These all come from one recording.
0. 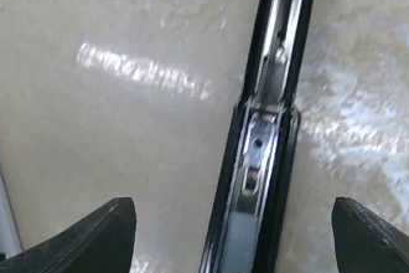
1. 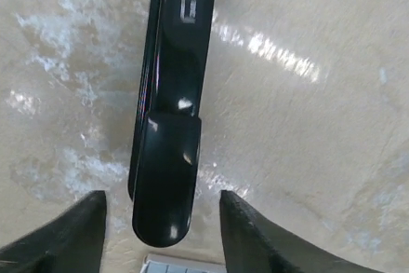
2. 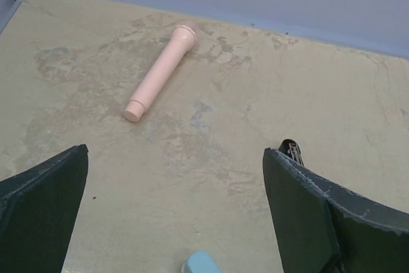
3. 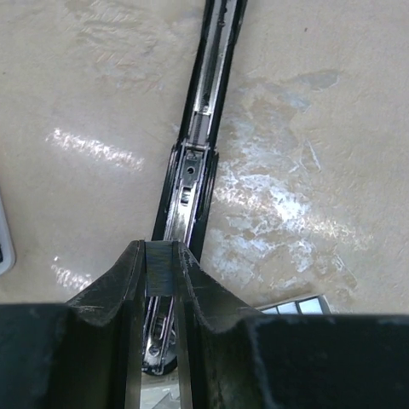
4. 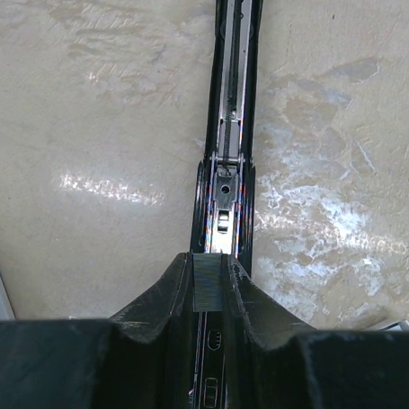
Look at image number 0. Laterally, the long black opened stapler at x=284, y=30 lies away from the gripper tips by 2.2 centimeters to the right.
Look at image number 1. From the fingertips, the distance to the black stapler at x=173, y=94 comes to 4.6 centimeters.
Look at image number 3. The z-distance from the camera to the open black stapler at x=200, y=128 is 20.9 centimeters.
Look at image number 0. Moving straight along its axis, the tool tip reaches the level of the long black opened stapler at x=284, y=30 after 9.8 centimeters.
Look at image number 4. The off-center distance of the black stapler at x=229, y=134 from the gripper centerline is 1.0 centimeters to the right.
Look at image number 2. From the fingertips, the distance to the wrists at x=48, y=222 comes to 6.1 centimeters.
